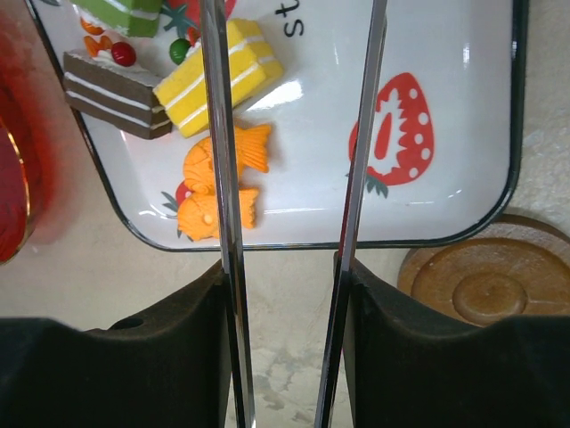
Is the brown round coaster at (508, 271) less than 31 centimeters away from the gripper tips or not? Answer yes or no. yes
What left-right shift would put the TCP in line with the tray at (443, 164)? Measure in cm. Positive means right. 8.4
how far ahead along the gripper direction is the tray
Measure in cm. 6.0
